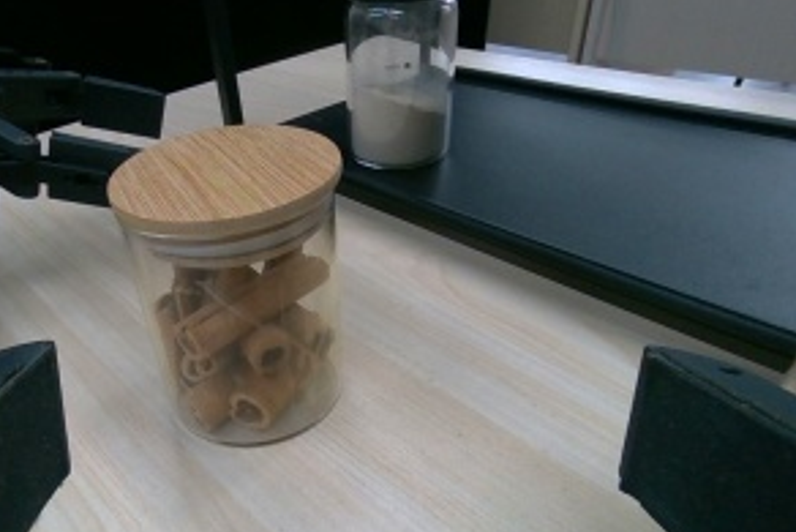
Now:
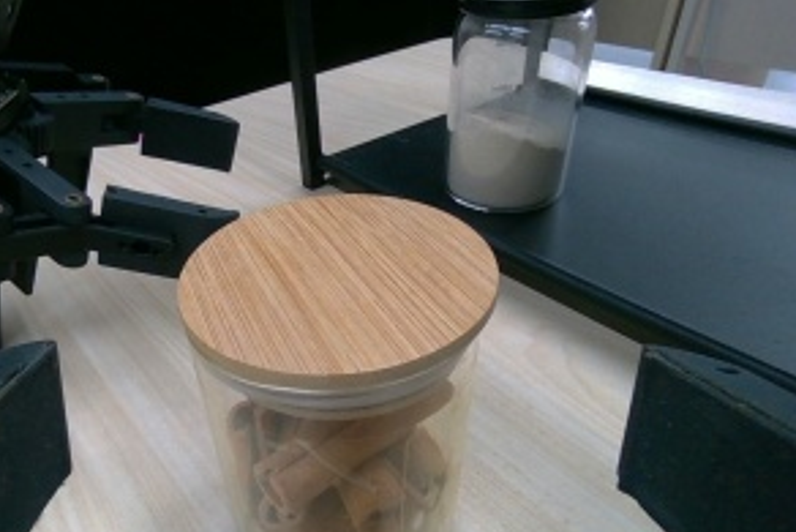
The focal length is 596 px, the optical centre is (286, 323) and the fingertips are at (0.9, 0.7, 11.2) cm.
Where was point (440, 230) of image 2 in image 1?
[304, 140]
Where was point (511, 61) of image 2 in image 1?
[392, 40]
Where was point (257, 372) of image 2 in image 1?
[162, 225]
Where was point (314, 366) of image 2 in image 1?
[203, 216]
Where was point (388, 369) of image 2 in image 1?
[254, 215]
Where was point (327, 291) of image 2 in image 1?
[217, 179]
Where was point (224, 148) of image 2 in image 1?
[154, 118]
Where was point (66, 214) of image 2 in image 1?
[20, 150]
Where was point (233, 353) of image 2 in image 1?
[146, 215]
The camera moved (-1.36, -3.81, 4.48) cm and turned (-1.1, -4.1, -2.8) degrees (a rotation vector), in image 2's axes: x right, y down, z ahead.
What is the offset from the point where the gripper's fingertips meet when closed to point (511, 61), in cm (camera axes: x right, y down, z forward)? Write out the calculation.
Match in image 1: (392, 40)
Lens distortion: small
With the camera's turn undone = (392, 40) rotated by (1.1, 4.1, 2.8) degrees = (452, 28)
Disparity in x = 452 − 511 = -59 px
Pixels from centre = 452 − 286 = 166 px
Depth = (focal length × move right − pixels from centre × move ahead) ÷ disparity = (596 × (-1.36) − 166 × 4.48) ÷ (-59) = (-810.56 − 743.68) ÷ (-59) = -1554.24 ÷ (-59) = 26.3 cm
Right of the camera ≈ 10.1 cm
Down from the camera ≈ -11.7 cm
Offset = (right, down, depth) − fingertips = (10.1, -11.7, 26.3) − (0.9, 0.7, 11.2) = (9.2, -12.4, 15.1) cm
If I closed now, would that point be between the fingertips? no
